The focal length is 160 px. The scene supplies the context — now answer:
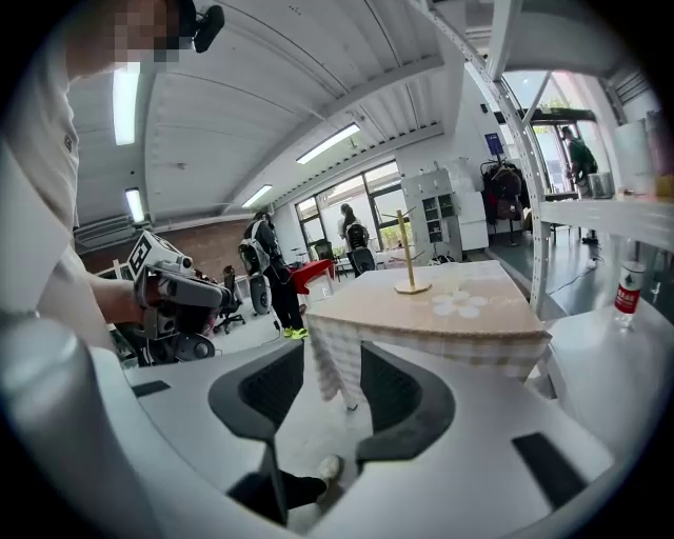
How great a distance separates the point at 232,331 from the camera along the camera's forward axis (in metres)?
2.391

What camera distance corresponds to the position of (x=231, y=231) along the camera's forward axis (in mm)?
4150

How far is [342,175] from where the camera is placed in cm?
368.9

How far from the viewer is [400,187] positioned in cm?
335.3

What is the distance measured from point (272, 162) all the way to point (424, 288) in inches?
116.44

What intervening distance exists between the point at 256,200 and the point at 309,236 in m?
1.981

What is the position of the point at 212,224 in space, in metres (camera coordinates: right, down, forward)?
(-3.480, -1.178, 3.759)

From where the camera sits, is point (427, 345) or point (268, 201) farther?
point (268, 201)

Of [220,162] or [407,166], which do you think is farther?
[407,166]

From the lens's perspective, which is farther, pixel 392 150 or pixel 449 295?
pixel 392 150

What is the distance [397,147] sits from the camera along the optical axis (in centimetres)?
279.3

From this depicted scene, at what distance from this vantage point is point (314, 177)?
3.932 meters

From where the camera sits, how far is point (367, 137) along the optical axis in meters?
2.583

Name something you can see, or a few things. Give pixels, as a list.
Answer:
- bottle [628,291]

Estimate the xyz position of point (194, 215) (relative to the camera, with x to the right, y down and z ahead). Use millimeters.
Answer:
(-3812, -1383, 3350)

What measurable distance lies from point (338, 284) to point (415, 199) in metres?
2.410

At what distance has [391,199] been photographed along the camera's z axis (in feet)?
11.668

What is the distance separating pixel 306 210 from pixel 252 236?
3626mm
